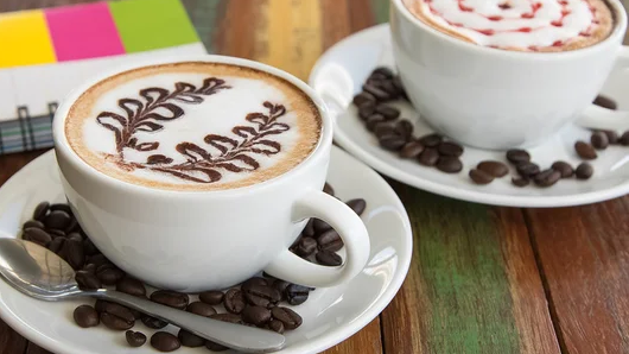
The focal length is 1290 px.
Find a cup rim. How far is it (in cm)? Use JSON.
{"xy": [171, 193], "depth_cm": 43.4}
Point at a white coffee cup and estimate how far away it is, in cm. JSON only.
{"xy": [213, 217], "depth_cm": 43.8}
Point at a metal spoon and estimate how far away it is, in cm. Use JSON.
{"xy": [63, 285], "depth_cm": 46.6}
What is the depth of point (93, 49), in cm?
62.3
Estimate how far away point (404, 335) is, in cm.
47.5
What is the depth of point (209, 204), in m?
0.434
